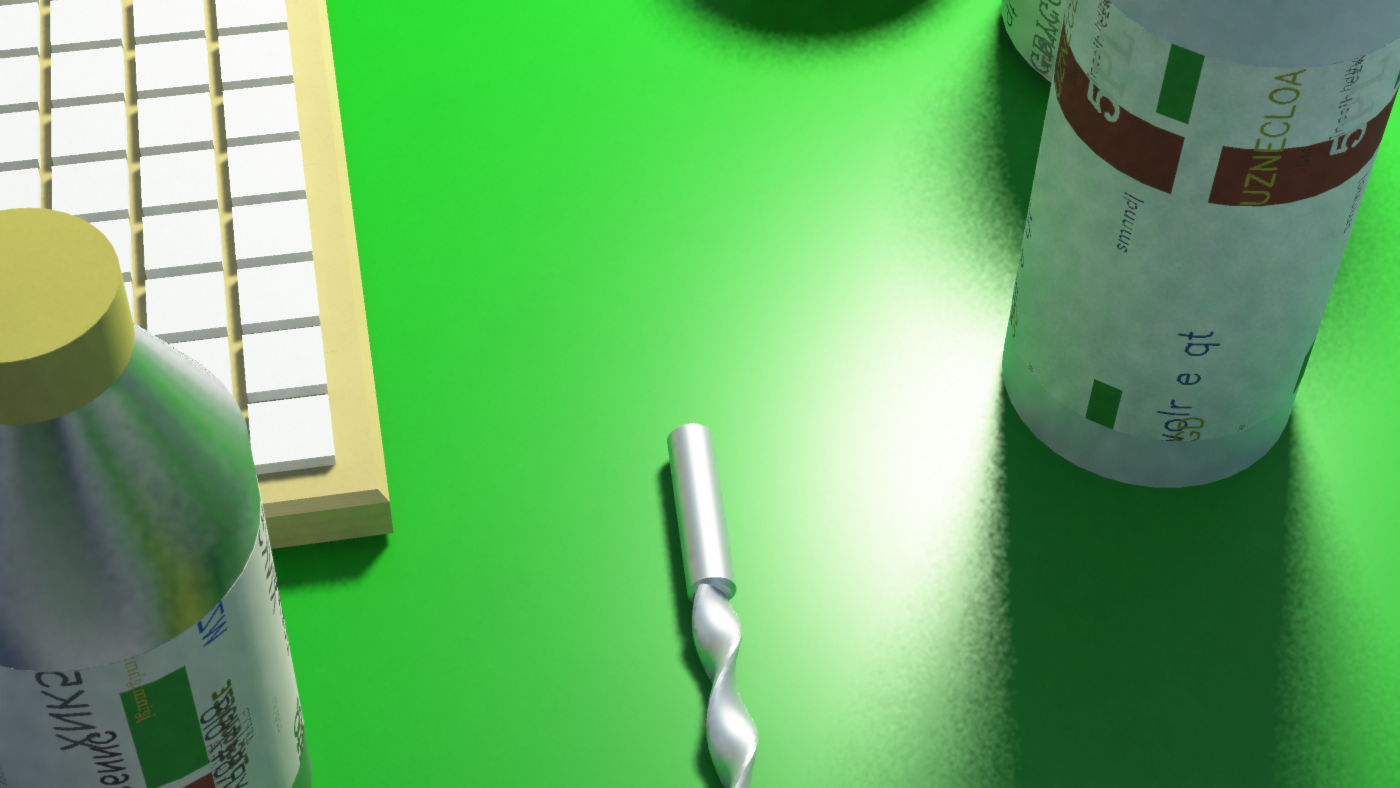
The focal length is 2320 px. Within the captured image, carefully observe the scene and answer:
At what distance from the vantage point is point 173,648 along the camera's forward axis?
1.158 ft

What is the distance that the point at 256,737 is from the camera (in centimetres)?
38.7

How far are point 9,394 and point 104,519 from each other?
25 millimetres

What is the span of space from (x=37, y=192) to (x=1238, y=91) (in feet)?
0.847

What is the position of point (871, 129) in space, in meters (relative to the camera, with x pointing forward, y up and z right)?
(0.548, 0.062, 0.040)

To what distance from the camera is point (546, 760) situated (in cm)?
43.2

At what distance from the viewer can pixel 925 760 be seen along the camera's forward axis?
1.424 ft

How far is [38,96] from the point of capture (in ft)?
1.722

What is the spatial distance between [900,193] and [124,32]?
185mm

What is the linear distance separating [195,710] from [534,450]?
0.129m

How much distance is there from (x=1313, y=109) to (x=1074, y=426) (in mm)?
97

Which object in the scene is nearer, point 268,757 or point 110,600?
point 110,600

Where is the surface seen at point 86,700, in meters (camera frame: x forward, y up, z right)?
(0.353, -0.047, -0.093)

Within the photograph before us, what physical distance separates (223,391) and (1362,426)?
0.820ft

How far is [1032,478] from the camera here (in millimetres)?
479

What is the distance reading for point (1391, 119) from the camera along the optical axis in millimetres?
555

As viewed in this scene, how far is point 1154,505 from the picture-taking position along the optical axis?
476 millimetres

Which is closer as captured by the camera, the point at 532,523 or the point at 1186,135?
the point at 1186,135

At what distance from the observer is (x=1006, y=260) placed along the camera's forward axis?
0.521 meters

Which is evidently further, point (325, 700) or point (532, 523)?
point (532, 523)

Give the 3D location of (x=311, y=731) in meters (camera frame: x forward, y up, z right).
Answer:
(0.435, -0.063, -0.073)

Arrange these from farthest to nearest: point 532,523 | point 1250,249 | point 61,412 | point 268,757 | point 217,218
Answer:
point 217,218 > point 532,523 > point 1250,249 > point 268,757 > point 61,412

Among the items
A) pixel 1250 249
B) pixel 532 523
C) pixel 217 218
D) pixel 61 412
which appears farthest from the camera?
pixel 217 218
